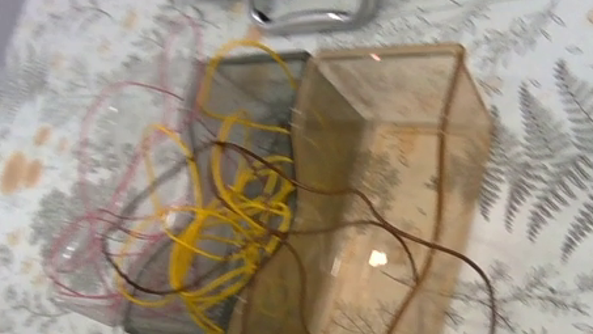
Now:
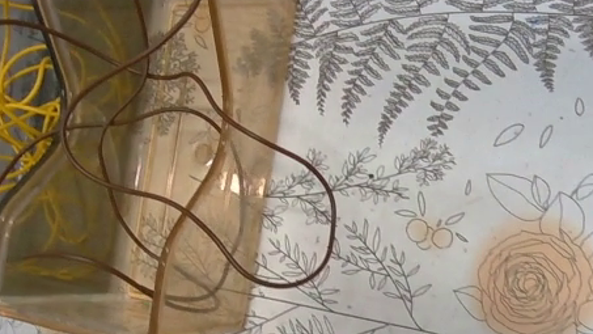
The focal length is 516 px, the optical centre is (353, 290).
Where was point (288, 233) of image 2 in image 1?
[468, 332]
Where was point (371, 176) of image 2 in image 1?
[552, 290]
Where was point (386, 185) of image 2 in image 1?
[567, 300]
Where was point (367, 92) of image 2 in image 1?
[553, 215]
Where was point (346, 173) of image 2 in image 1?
[527, 285]
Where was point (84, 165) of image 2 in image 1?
[302, 258]
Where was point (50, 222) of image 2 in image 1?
[271, 301]
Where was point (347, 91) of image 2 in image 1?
[534, 213]
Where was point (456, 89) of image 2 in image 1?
out of view
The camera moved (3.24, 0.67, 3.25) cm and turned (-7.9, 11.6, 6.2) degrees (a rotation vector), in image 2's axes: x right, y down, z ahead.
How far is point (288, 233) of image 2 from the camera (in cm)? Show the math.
Match in image 1: (468, 332)
Lens distortion: small
Corrected for the turn = (468, 332) rotated by (7.9, -11.6, -6.2) degrees = (362, 254)
Parallax in x = 362 − 288 = 74 px
Pixels from centre = 362 − 353 = 9 px
Depth = (focal length × move right − pixels from centre × move ahead) / parallax = (516 × 3.24 − 9 × 3.25) / 74 = (1671.84 − 29.25) / 74 = 1642.59 / 74 = 22.2 cm
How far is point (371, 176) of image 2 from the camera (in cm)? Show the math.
Match in image 1: (552, 290)
Lens distortion: small
Corrected for the turn = (552, 290) rotated by (7.9, -11.6, -6.2) degrees = (436, 205)
Parallax in x = 436 − 371 = 65 px
Pixels from centre = 436 − 353 = 83 px
Depth = (focal length × move right − pixels from centre × move ahead) / parallax = (516 × 3.24 − 83 × 3.25) / 65 = (1671.84 − 269.75) / 65 = 1402.09 / 65 = 21.6 cm
